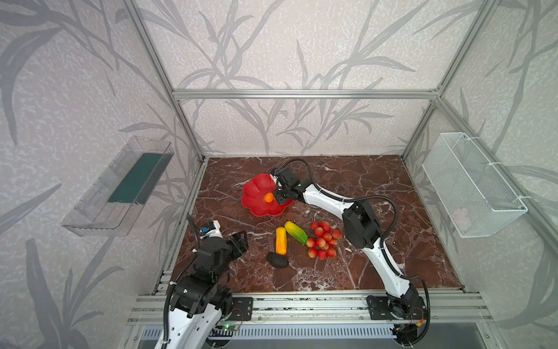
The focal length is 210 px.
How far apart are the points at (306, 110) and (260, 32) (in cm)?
38.7
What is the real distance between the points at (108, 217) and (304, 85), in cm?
85.4
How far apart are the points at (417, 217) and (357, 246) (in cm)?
53.8
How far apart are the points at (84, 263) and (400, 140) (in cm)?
140.3
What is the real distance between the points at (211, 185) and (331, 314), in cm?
79.4
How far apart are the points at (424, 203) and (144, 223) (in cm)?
127.4
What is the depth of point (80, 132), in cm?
56.9
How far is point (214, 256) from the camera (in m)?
0.552
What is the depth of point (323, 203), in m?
0.682
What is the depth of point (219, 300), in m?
0.645
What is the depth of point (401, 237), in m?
0.937
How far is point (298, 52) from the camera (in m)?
0.853
